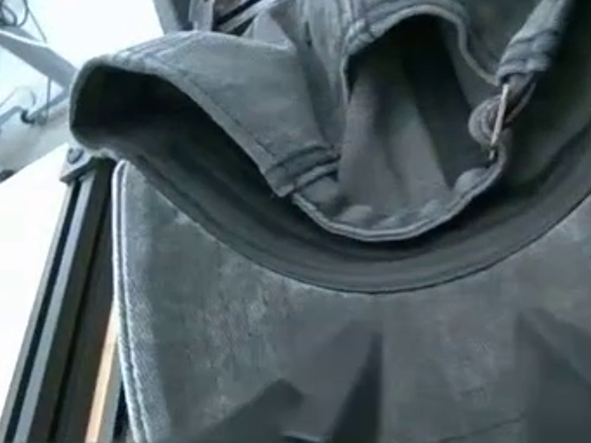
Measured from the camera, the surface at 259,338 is 13.5 centimeters away.
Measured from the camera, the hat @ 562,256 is 10.2 centimeters away.
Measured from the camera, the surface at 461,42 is 13.1 centimeters away.
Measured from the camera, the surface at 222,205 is 13.9 centimeters away.
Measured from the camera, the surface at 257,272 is 13.8 centimeters away.
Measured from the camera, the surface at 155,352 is 14.3 centimeters away.
